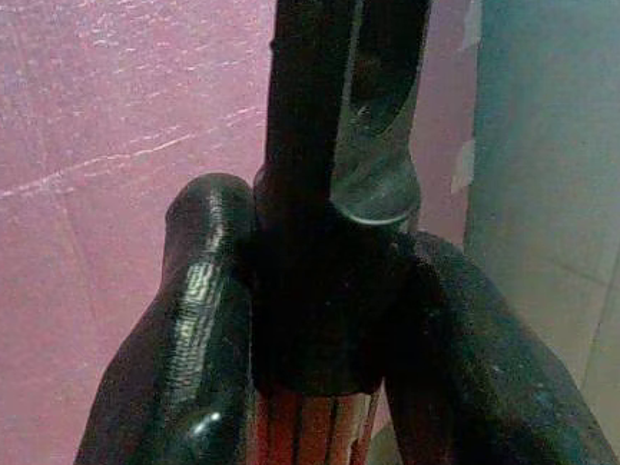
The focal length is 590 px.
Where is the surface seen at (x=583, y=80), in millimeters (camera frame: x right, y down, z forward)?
(200, -112, 432)

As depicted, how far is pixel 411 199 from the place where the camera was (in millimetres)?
70

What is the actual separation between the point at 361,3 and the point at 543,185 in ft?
1.575

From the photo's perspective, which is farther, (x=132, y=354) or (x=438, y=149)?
(x=438, y=149)

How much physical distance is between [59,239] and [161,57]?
8.0 centimetres

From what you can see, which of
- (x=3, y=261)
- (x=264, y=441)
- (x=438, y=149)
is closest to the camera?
(x=264, y=441)

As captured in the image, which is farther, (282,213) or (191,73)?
(191,73)

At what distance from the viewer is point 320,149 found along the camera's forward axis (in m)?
0.063

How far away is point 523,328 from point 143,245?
20.1 cm

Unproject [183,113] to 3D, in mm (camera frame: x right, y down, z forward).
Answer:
(-52, -49, 236)

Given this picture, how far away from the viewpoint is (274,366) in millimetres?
83

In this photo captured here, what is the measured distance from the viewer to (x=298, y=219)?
2.64 inches

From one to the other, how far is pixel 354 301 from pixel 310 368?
0.013 meters

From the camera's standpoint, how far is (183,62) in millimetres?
228

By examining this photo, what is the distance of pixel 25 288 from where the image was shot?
0.215 m

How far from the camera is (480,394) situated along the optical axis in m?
0.062

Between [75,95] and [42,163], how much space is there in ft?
0.089

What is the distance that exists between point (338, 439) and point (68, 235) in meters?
0.163

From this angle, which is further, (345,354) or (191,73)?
(191,73)

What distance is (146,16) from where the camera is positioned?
0.691ft

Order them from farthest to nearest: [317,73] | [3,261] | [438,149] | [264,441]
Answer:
[438,149] → [3,261] → [264,441] → [317,73]

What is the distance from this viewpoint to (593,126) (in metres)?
0.443

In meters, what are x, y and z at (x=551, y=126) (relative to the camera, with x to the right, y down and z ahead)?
(0.191, -0.084, 0.467)
